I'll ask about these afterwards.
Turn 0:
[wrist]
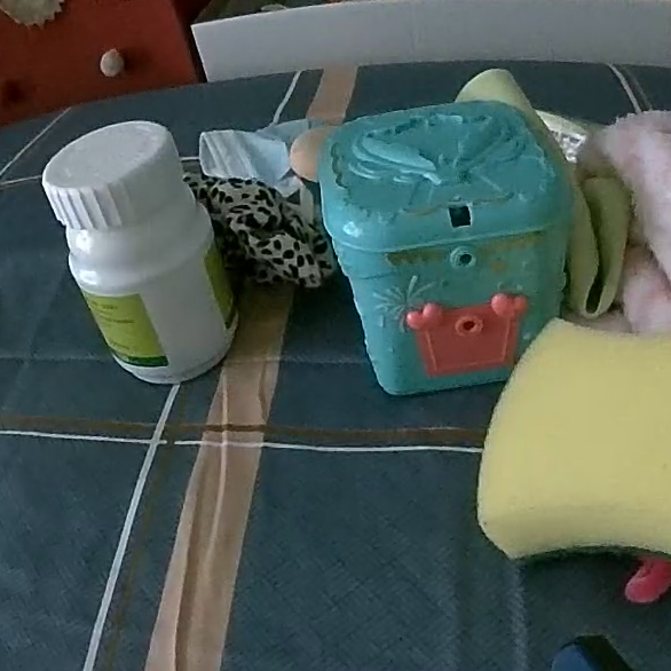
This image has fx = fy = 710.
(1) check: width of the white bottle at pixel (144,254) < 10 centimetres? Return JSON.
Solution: {"estimate": true}
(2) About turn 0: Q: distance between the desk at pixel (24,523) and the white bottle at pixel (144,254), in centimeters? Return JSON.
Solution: {"estimate_cm": 11.2}
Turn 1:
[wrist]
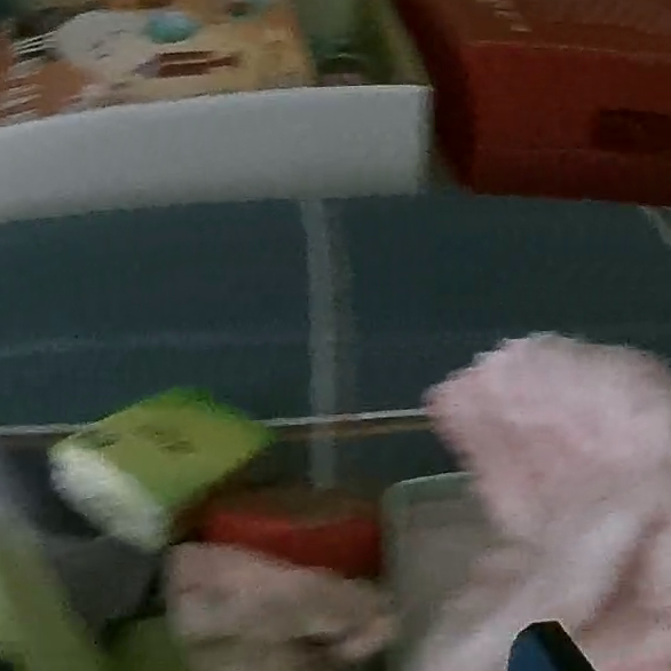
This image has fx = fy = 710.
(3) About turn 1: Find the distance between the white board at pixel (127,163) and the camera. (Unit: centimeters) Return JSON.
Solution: {"estimate_cm": 38.4}
